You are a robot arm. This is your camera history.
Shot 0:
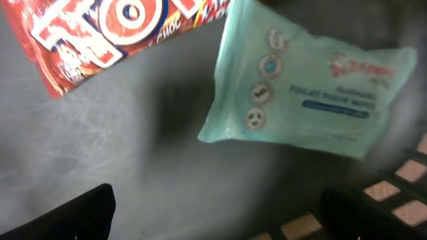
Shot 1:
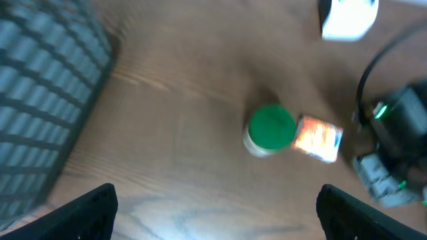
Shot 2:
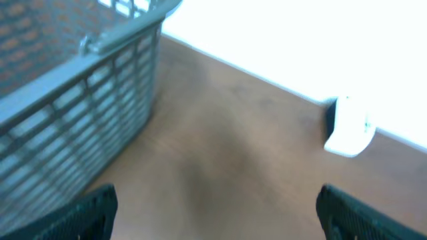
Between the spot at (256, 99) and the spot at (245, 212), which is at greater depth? spot at (256, 99)
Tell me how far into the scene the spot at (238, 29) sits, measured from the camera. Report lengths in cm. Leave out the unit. 55.8
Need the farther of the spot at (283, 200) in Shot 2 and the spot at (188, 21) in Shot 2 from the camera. spot at (188, 21) in Shot 2
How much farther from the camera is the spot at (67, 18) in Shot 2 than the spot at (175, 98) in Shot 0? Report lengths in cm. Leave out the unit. 24.1
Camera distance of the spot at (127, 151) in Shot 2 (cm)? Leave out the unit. 41.5
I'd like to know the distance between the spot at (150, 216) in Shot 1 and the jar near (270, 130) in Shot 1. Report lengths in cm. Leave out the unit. 23.6
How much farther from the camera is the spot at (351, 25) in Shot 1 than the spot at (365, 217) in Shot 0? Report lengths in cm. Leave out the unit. 35.3
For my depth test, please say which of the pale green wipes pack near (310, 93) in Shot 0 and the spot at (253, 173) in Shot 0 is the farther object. spot at (253, 173) in Shot 0
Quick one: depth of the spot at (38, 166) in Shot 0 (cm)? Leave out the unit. 13.0
